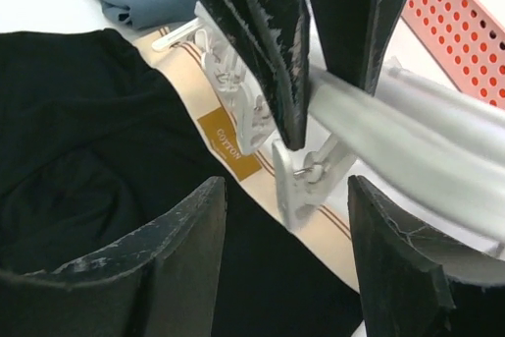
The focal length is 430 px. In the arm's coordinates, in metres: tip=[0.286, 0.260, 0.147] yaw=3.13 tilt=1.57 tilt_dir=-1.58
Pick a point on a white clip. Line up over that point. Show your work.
White clip: at (305, 185)
Going straight down, the gripper lands at: (226, 299)
Error right in the image ≈ 0.010 m
Error up in the image ≈ 0.005 m
Image right, in the arm's axes = (cos(yaw), sin(yaw)) = (cos(3.13), sin(3.13)) = (-1.000, 0.012)
Image up, in the arm's axes = (-sin(yaw), cos(yaw)) = (-0.012, -1.000)
Move = error right · image right + error up · image up = 0.010 · (-1.000, 0.012) + 0.005 · (-0.012, -1.000) = (-0.010, -0.005) m
New position = tip + move = (0.286, 0.260) + (-0.010, -0.005) = (0.276, 0.255) m
Length of the move = √((-0.010)² + (-0.005)²) = 0.011 m
Lined up before the move (within 0.02 m)? 0.011 < 0.02, so yes
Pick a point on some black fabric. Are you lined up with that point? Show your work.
Black fabric: at (45, 152)
Going straight down, the gripper lands at: (226, 299)
Error right in the image ≈ -0.126 m
Error up in the image ≈ 0.083 m
Image right, in the arm's axes = (cos(yaw), sin(yaw)) = (cos(3.13), sin(3.13)) = (-1.000, 0.012)
Image up, in the arm's axes = (-sin(yaw), cos(yaw)) = (-0.012, -1.000)
Move = error right · image right + error up · image up = -0.126 · (-1.000, 0.012) + 0.083 · (-0.012, -1.000) = (0.125, -0.085) m
New position = tip + move = (0.286, 0.260) + (0.125, -0.085) = (0.411, 0.175) m
Length of the move = √(0.125² + (-0.085)²) = 0.151 m
Lined up (within 0.02 m)? 0.151 ≥ 0.02, so no
